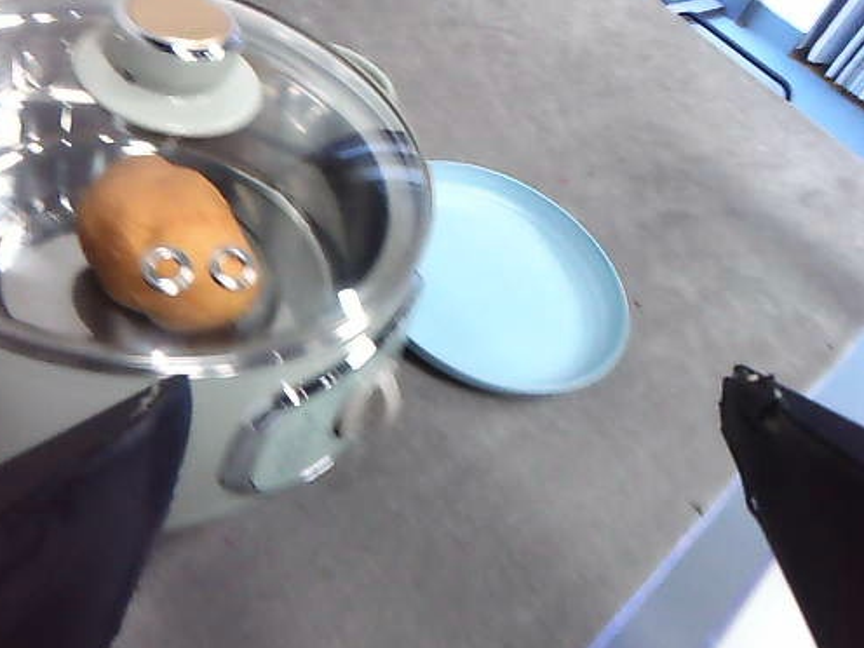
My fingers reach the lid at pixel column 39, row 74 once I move 20 centimetres to the left, 1 centimetre up and 26 centimetres forward.
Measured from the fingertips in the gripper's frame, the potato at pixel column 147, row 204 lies 14 centimetres to the left, 4 centimetres down and 23 centimetres forward.
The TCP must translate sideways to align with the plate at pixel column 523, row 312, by 4 centimetres to the right.
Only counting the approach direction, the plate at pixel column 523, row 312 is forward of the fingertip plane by 37 centimetres.
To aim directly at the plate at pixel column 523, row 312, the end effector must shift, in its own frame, down.
